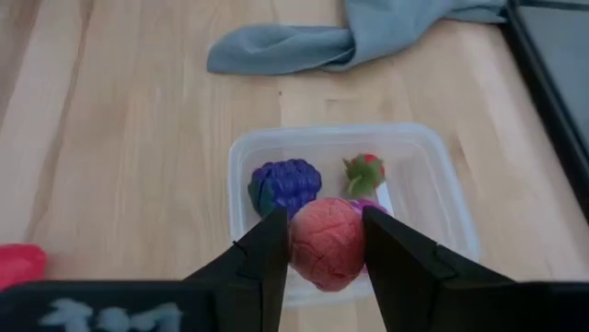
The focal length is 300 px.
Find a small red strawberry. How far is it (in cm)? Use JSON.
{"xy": [364, 170], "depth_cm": 24.5}
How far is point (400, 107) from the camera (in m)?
0.32
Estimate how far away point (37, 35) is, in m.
0.28
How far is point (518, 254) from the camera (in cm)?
27.0
